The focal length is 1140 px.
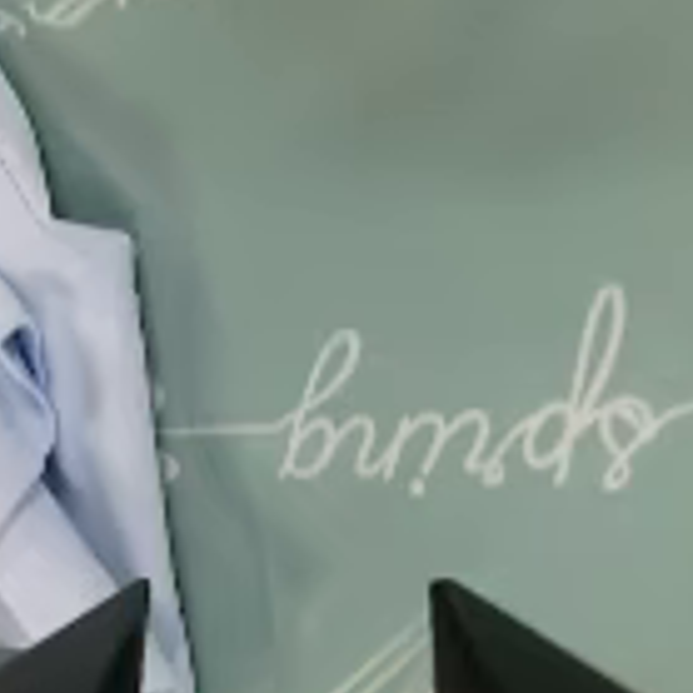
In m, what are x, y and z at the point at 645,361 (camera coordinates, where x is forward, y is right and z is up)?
(0.249, 0.064, -0.003)

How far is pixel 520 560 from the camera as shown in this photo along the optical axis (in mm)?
274

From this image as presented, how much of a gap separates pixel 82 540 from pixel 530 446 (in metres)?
0.130

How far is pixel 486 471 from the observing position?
27.3 cm

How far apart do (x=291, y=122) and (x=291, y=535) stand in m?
0.109

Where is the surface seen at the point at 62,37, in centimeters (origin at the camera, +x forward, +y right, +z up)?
(30.5, -7.6, 8.3)

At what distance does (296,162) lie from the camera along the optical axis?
27.9cm

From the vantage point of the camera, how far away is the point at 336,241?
0.279 m

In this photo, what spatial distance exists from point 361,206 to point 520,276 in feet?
0.139

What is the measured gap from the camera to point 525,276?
0.846ft

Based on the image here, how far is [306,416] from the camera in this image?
0.294 metres

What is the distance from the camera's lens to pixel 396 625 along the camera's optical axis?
0.970 ft

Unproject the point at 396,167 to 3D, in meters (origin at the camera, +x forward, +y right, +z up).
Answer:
(0.267, 0.011, 0.042)

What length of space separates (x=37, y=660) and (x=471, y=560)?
0.148 m

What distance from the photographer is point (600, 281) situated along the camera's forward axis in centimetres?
25.0

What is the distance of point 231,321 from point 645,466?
4.34 inches

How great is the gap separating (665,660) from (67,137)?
203 mm

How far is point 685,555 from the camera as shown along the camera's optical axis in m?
0.255
